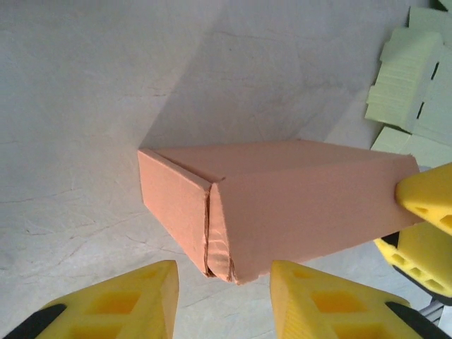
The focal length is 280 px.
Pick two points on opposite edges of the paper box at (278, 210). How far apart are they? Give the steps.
Physical span ≈ 14.0 cm
Edges: (157, 218), (397, 204)
Apparent span = √((397 - 157)² + (218 - 204)²) = 240 px
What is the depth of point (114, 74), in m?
0.170
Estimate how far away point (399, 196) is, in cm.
15.6
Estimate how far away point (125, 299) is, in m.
0.071
